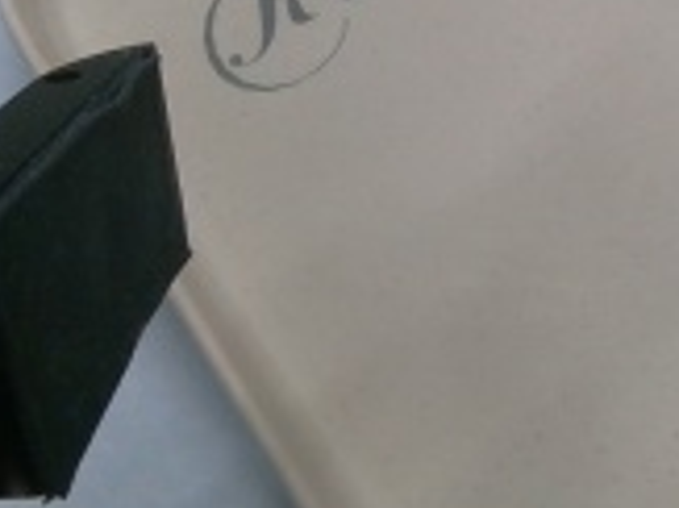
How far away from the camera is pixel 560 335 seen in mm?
163

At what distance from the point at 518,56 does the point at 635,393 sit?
0.07 m

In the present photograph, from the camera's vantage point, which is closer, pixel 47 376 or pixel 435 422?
pixel 47 376

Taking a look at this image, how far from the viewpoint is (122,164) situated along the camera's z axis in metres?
0.10

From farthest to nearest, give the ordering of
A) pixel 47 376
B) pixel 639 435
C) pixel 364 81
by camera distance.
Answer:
pixel 364 81 > pixel 639 435 > pixel 47 376

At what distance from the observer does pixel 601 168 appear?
0.17 metres

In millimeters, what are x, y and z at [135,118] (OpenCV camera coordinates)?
(-21, -15, 100)

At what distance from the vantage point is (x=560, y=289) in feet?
0.55

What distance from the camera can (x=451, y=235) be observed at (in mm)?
171

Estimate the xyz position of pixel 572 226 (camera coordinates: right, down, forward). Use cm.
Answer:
(4.5, -0.5, 17.0)

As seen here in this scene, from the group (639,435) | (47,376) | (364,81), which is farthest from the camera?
(364,81)

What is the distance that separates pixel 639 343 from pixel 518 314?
2.3 centimetres

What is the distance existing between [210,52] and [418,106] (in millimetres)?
44

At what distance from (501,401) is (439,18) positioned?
0.08m

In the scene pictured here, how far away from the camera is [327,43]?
18.7cm

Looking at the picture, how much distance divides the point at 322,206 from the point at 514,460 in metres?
0.06

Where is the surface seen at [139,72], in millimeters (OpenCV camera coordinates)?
(-21, -20, 101)

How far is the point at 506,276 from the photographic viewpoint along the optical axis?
0.17 metres

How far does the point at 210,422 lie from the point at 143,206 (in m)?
0.07

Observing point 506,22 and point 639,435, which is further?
point 506,22

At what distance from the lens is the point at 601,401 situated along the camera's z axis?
159 millimetres

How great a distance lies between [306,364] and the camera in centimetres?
16.5

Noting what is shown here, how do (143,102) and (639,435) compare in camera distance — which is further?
(639,435)
